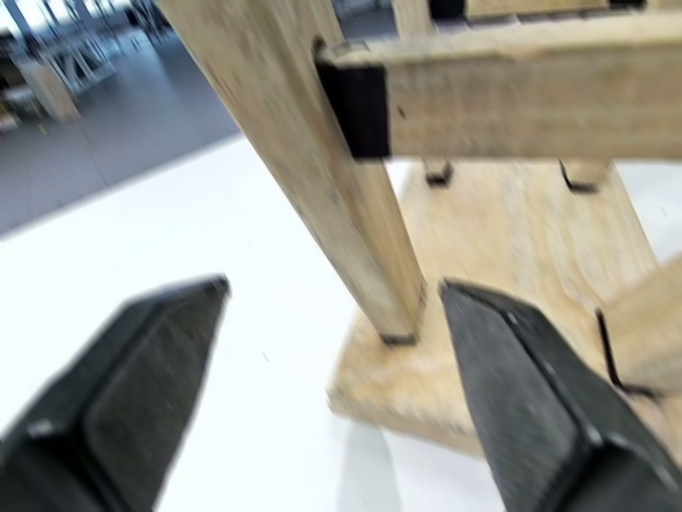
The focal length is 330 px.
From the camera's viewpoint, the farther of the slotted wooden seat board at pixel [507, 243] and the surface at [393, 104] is the slotted wooden seat board at pixel [507, 243].
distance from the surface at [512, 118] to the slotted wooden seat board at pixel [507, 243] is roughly 13.4 cm
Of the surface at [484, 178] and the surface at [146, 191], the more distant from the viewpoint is the surface at [146, 191].
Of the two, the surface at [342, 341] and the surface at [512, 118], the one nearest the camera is the surface at [512, 118].
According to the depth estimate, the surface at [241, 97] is 7.0 cm from the camera.
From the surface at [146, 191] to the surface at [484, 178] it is 34.2 cm.
